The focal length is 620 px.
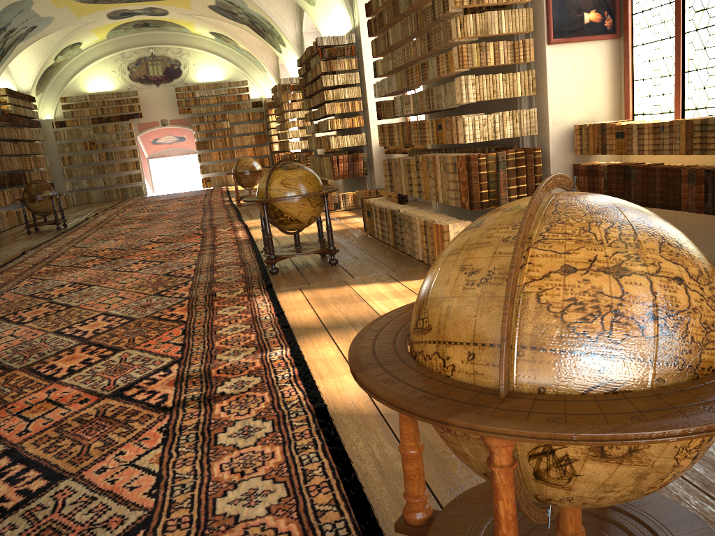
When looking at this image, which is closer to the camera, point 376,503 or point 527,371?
point 527,371

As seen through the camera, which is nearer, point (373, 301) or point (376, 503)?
point (376, 503)

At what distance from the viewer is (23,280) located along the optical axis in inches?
376

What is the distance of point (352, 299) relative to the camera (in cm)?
633

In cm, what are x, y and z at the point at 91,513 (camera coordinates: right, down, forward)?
(-125, 110, 292)

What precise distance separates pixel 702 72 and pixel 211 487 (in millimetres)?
5551

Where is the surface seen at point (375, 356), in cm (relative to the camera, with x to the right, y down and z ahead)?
(5, 22, 179)

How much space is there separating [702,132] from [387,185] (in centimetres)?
553

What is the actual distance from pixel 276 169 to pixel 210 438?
501 centimetres

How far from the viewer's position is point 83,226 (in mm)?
17461

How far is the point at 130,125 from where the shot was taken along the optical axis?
94.2ft

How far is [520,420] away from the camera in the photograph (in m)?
1.31

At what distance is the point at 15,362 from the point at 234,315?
1944 mm

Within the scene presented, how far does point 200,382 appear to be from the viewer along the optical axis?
14.5ft

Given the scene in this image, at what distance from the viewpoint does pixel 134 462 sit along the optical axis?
11.0 ft

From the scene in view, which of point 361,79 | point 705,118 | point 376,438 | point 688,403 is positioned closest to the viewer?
point 688,403

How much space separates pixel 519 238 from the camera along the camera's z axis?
150 centimetres

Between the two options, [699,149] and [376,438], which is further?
[699,149]

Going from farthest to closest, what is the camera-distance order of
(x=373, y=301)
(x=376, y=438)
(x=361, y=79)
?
1. (x=361, y=79)
2. (x=373, y=301)
3. (x=376, y=438)

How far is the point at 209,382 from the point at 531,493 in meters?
3.17

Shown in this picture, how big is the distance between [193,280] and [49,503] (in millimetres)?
5179

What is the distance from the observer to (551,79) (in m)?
6.64

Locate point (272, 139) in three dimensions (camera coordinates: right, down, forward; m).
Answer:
(-3.96, -6.60, 28.93)
